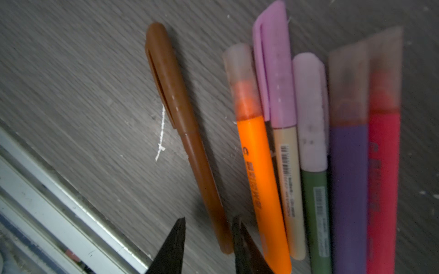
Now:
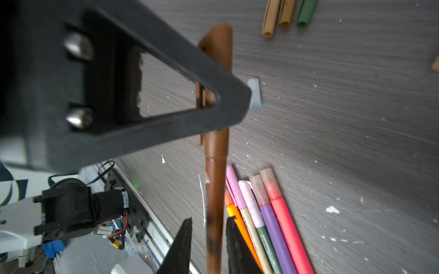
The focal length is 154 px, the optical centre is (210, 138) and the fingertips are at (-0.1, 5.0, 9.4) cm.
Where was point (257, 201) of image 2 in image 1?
[331, 114]
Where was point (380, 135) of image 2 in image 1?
out of view
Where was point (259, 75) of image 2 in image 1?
out of view
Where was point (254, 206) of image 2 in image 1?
[320, 123]
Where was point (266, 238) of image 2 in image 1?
[325, 194]
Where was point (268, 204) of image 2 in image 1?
[360, 122]
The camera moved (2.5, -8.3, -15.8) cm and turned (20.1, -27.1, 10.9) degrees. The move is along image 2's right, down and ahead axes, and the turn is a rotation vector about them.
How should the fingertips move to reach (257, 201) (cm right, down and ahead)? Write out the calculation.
Match in image 1: (331, 114)
Lens distortion: small
With the camera's turn undone = (331, 114) rotated by (-20.1, 27.1, -10.9) degrees = (522, 121)
Disparity in x = 522 - 257 = 265 px
Pixels from centre = 522 - 210 = 312 px
Depth = (focal length * move right - pixels from centre * move ahead) / disparity = (154 * 2.5 - 312 * (-15.8)) / 265 = (385 - (-4929.6)) / 265 = 5314.6 / 265 = 20.1 cm
Right of the camera ≈ 6.2 cm
Down from the camera ≈ 7.8 cm
Offset = (right, down, depth) - fingertips = (6.2, 7.8, 20.1) - (-0.1, 5.0, 9.4) = (6.3, 2.8, 10.7) cm
Between the fingers? no
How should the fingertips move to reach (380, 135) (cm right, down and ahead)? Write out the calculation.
Match in image 1: out of view, so can't triangulate
Depth by eye ≈ 14.9 cm
Right of the camera = (x - centre x) * depth / focal length = (380 - 210) * 14.9 / 154 = 16.4 cm
Down from the camera = (y - centre y) * depth / focal length = (135 - 138) * 14.9 / 154 = -0.3 cm
Offset = (right, down, depth) - fingertips = (16.4, -0.3, 14.9) - (-0.1, 5.0, 9.4) = (16.5, -5.3, 5.5) cm
Between the fingers? no
